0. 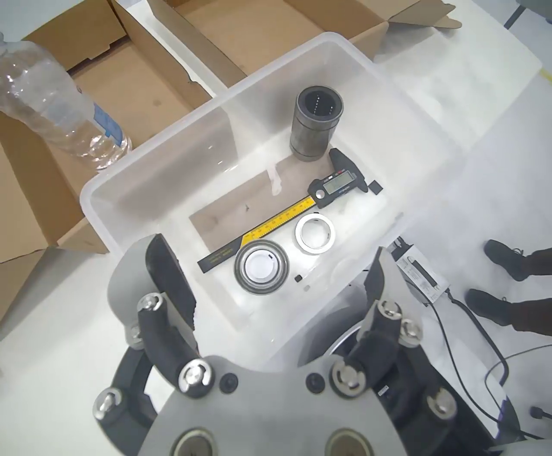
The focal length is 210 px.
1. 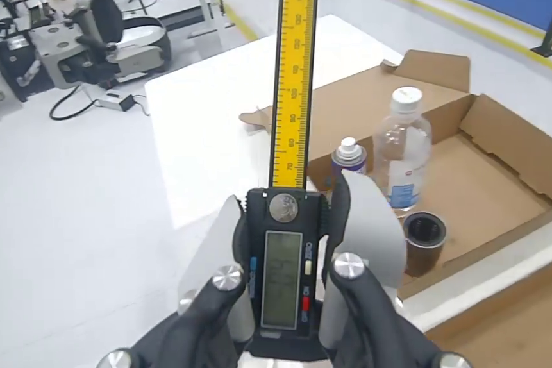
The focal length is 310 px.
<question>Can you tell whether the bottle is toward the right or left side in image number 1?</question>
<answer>Right.</answer>
